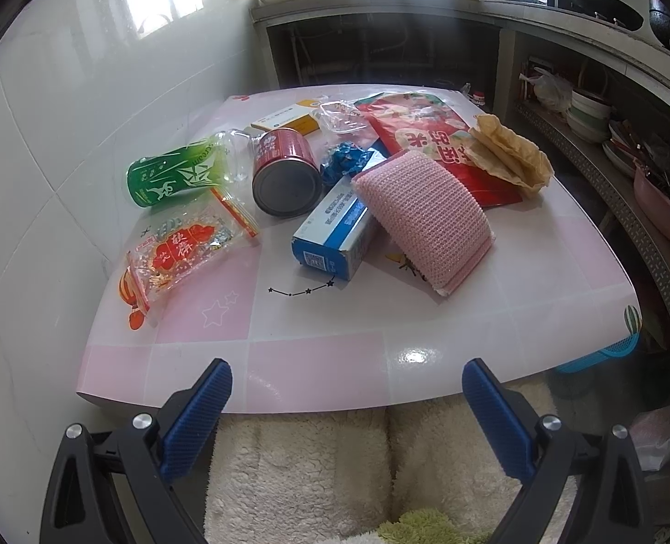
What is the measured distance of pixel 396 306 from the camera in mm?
195

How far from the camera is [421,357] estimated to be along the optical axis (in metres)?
0.169

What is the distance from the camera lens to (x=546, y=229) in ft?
0.723

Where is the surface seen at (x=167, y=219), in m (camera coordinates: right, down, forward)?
(-0.207, -0.067, 0.303)

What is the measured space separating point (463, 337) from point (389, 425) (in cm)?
9.1

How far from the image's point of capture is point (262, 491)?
14.1cm

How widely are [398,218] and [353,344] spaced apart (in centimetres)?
8.9

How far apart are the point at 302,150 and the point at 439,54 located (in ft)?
4.577

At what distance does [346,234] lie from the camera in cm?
19.8

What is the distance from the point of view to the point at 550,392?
15.0 cm

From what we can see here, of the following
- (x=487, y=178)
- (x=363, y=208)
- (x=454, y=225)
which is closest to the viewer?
(x=454, y=225)

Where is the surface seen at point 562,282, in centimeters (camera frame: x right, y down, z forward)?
(19.2, 0.6, 18.2)

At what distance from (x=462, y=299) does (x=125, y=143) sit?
50.7 cm

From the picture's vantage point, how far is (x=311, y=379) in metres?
0.171

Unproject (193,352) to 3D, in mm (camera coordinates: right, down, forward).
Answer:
(-110, 61, 193)

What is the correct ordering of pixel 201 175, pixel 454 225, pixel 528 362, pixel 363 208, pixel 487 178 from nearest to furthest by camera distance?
pixel 528 362 < pixel 454 225 < pixel 363 208 < pixel 487 178 < pixel 201 175

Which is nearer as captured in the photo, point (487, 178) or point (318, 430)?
point (318, 430)

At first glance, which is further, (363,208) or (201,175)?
(201,175)

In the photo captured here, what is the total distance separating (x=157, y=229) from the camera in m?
0.298

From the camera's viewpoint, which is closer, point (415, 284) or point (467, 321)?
point (467, 321)

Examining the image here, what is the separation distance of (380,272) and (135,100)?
19.49 inches

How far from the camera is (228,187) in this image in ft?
1.068

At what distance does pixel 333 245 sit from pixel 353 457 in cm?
14.8
